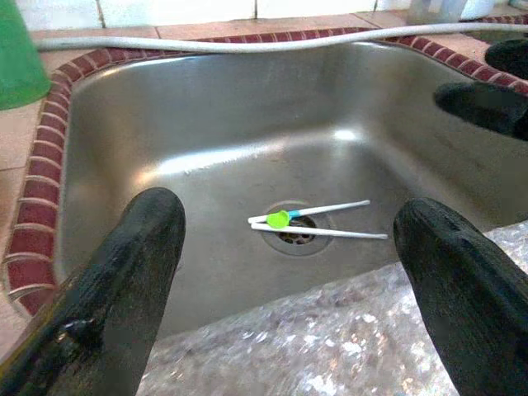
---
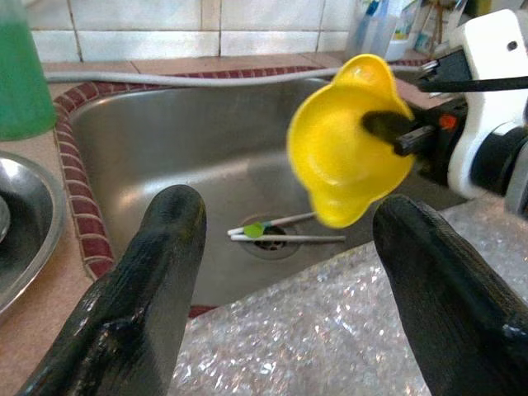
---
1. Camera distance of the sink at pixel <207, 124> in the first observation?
42.7 centimeters
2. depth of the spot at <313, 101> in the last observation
28.1 centimeters
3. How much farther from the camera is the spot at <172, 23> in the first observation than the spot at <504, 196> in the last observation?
21.3 centimeters
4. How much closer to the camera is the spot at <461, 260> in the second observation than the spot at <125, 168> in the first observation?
30.8 centimeters
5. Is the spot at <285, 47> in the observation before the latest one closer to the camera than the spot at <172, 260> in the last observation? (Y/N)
N
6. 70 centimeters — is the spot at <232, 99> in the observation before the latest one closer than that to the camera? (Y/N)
Y
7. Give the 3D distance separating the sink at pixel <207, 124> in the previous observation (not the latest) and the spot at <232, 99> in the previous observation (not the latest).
4.5 centimeters
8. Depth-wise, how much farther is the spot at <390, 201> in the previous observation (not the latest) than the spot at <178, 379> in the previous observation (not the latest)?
33.5 centimeters
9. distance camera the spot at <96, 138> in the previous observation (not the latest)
31.8 centimeters
